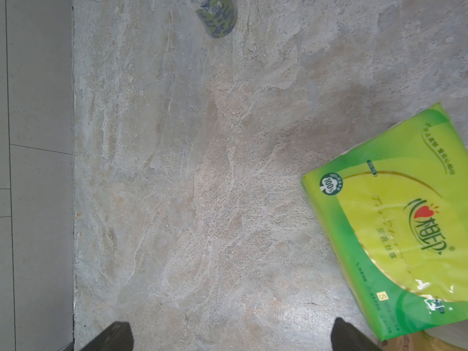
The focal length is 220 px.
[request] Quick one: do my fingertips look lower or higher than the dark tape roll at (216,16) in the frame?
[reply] lower
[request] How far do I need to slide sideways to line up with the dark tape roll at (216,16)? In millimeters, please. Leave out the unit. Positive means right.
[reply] -18
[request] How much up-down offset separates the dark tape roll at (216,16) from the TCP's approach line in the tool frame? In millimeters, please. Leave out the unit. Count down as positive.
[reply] -146
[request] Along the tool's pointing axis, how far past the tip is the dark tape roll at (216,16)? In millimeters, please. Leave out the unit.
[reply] 212
